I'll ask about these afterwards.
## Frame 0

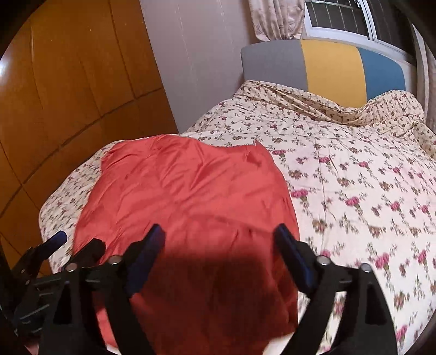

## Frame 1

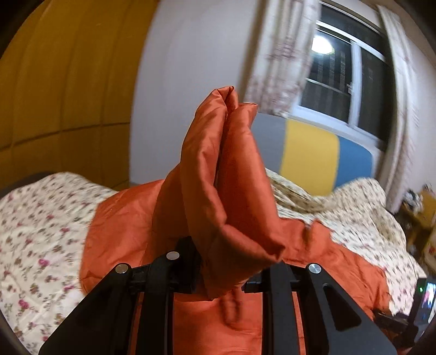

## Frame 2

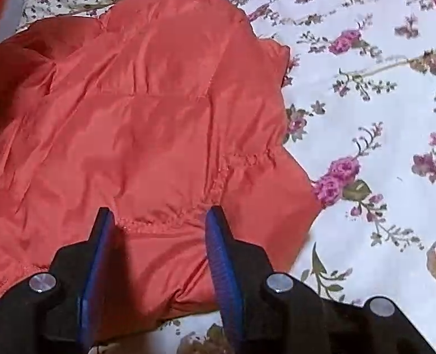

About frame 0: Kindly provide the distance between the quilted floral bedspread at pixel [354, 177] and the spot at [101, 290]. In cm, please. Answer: 36.4
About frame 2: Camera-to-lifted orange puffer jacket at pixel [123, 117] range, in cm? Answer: 16.4
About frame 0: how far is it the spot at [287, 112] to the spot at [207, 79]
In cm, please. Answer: 83.9
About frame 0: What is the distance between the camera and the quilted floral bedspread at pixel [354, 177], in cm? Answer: 23.8
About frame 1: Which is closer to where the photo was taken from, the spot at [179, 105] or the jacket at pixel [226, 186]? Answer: jacket at pixel [226, 186]
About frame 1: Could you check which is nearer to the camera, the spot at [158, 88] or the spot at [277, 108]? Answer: spot at [277, 108]
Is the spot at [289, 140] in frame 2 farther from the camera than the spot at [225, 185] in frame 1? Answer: yes
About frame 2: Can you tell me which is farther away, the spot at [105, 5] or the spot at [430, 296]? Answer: spot at [105, 5]
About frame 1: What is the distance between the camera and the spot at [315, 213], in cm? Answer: 87.0
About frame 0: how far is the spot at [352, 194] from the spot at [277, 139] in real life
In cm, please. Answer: 21.6
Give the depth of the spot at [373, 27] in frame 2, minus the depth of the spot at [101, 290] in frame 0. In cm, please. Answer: 17.4
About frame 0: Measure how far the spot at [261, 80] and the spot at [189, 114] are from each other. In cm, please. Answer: 96.3
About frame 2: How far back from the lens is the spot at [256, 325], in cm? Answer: 7.3
